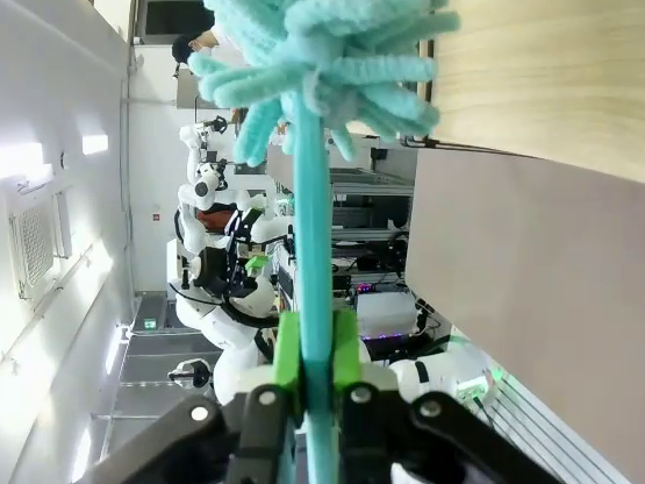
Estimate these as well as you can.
### Relative to the camera, is the spot at pixel x=506, y=408 farther off than the spot at pixel x=172, y=163? True or false?
false

### Compute the depth of the spot at pixel x=180, y=105 in camera coordinates.
approximately 570 cm

### Distance from camera: which is greater, the spot at pixel x=9, y=34 or the spot at pixel x=353, y=468?
the spot at pixel x=9, y=34

